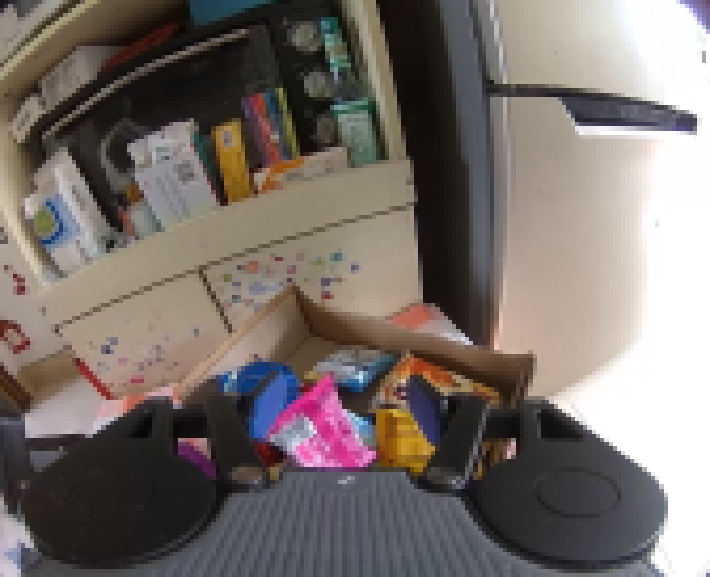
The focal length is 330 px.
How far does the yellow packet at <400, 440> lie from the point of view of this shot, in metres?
0.234
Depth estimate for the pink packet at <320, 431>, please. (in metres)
0.225
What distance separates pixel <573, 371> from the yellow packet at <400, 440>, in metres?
0.498
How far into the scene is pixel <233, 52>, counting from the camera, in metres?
0.298
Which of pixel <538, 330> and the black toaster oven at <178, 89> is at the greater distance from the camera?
pixel <538, 330>
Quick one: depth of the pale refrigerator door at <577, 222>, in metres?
0.310
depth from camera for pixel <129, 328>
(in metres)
0.379
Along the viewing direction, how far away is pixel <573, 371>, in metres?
0.522
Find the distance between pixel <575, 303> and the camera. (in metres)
0.393
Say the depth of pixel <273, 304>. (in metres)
0.384
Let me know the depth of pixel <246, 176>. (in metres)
0.346
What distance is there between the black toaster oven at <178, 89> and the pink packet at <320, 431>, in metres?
0.415
